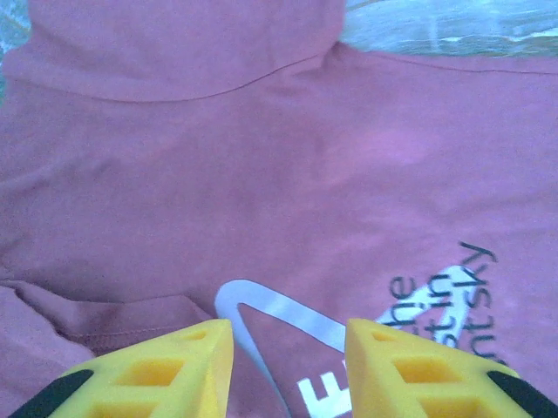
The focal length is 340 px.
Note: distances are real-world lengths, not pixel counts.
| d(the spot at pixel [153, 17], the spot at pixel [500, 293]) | 25.1 centimetres |
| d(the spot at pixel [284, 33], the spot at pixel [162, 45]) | 7.1 centimetres |
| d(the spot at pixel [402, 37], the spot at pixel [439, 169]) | 8.3 centimetres |
